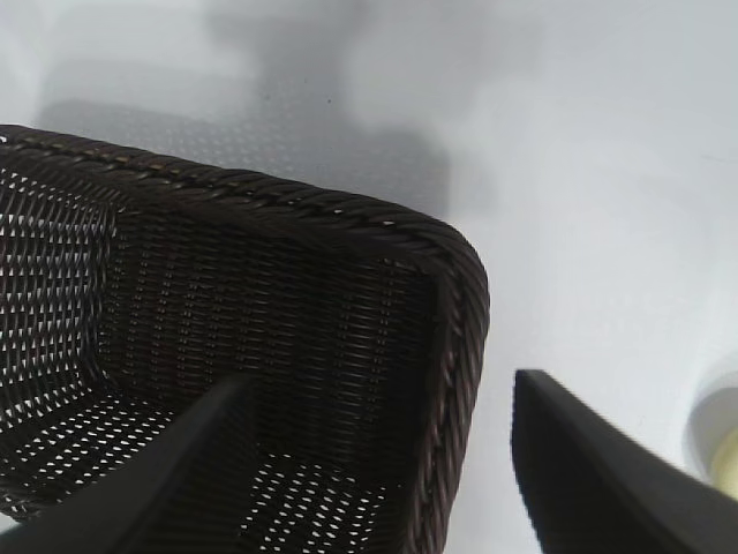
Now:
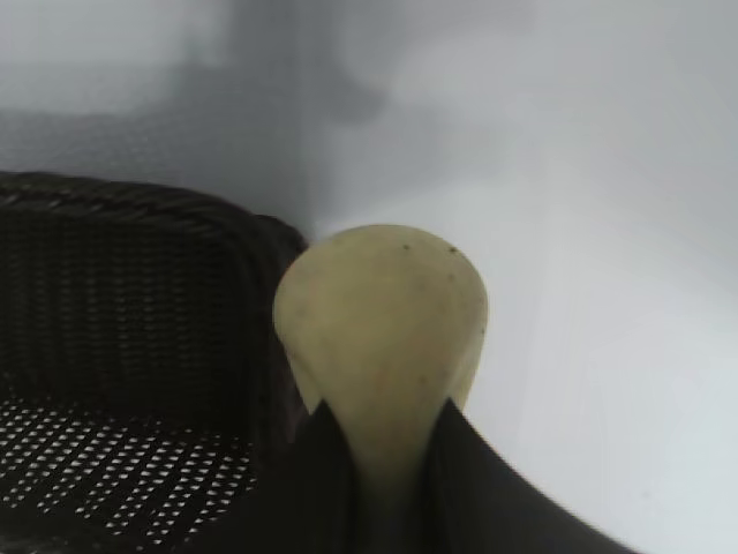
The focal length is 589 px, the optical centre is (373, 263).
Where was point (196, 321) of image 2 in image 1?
[320, 344]
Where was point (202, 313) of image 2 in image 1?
[327, 336]
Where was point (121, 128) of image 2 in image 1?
[278, 151]
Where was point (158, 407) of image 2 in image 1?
[264, 427]
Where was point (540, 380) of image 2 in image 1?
[674, 451]
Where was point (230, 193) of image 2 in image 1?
hidden
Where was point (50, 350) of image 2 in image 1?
[162, 354]
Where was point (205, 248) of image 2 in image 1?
[342, 274]
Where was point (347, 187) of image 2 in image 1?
[496, 233]
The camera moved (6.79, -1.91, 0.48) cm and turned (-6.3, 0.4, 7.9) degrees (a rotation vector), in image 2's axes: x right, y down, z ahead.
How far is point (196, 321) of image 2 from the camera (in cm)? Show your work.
Same point in image 1: (320, 344)
Lens distortion: small
Without the rotation = (320, 344) rotated by (6.3, -0.4, -7.9) degrees = (323, 286)
Shift in x = 323 - 196 = 127 px
Pixels from centre = 323 - 373 = -50 px
Depth = (focal length · move right - pixels from centre · move ahead) / shift = (589 · 6.79 - (-50) · 0.48) / 127 = (3999.31 - (-24)) / 127 = 4023.31 / 127 = 31.7 cm
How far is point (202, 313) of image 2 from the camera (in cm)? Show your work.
Same point in image 1: (327, 336)
Lens distortion: small
Without the rotation = (327, 336) rotated by (6.3, -0.4, -7.9) degrees = (329, 277)
Shift in x = 329 - 202 = 127 px
Pixels from centre = 329 - 373 = -44 px
Depth = (focal length · move right - pixels from centre · move ahead) / shift = (589 · 6.79 - (-44) · 0.48) / 127 = (3999.31 - (-21.12)) / 127 = 4020.43 / 127 = 31.7 cm
